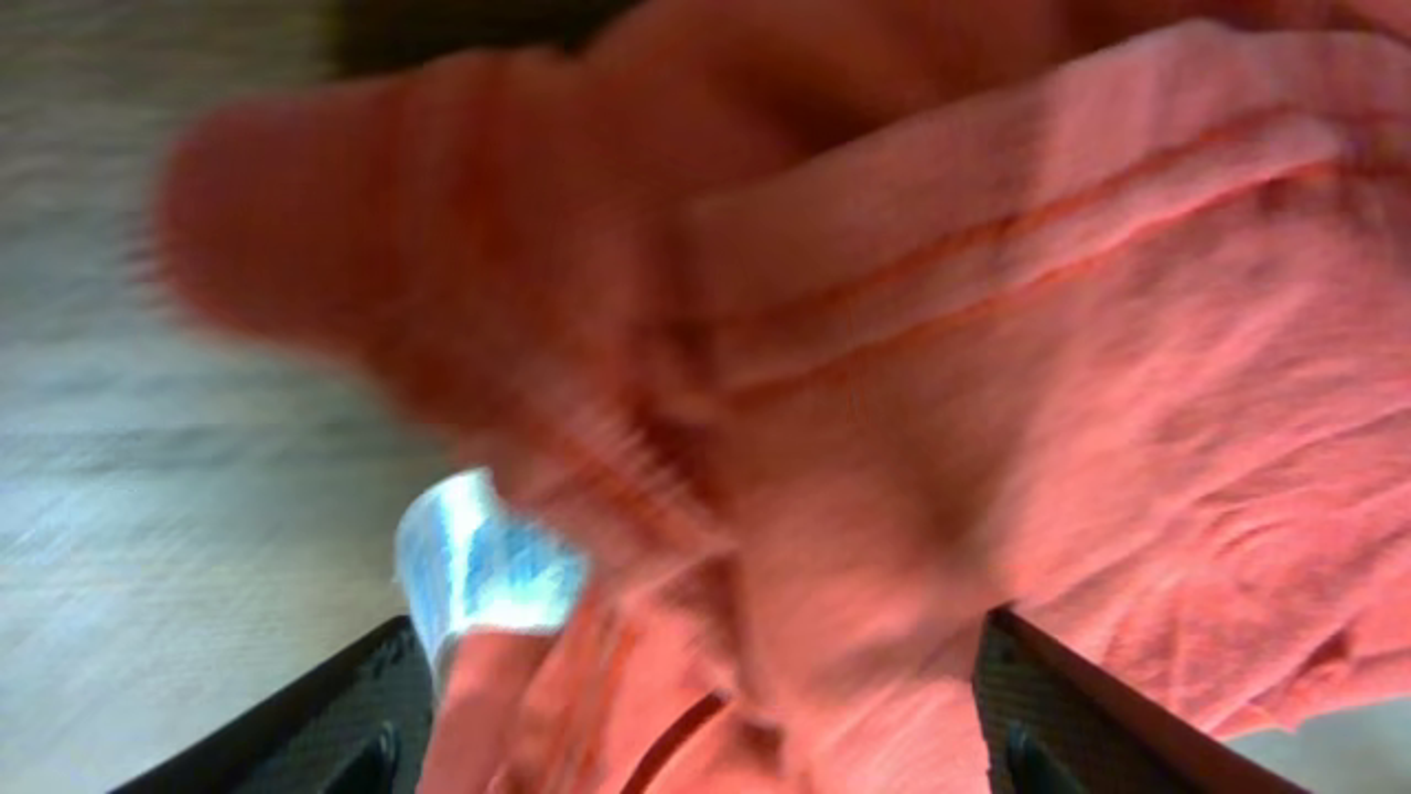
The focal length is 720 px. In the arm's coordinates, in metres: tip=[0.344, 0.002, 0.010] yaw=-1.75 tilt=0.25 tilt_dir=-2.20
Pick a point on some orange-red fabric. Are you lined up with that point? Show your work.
Orange-red fabric: at (889, 296)
Spot straight below the gripper: (668, 529)
Error right in the picture ~ 0.011 m
Error up in the picture ~ 0.057 m
Picture right, in the arm's axes = (cos(yaw), sin(yaw)) = (cos(-1.75), sin(-1.75)) = (-0.178, -0.984)
Picture up, in the arm's axes = (-sin(yaw), cos(yaw)) = (0.984, -0.178)
Move = error right * picture right + error up * picture up = 0.011 * (-0.178, -0.984) + 0.057 * (0.984, -0.178) = (0.054, -0.021) m
Target = tip + move = (0.344, 0.002) + (0.054, -0.021) = (0.398, -0.019) m
Distance to move = sqrt(0.054**2 + (-0.021)**2) = 0.058 m
Lined up (within 0.02 m)? 0.058 >= 0.02, so no
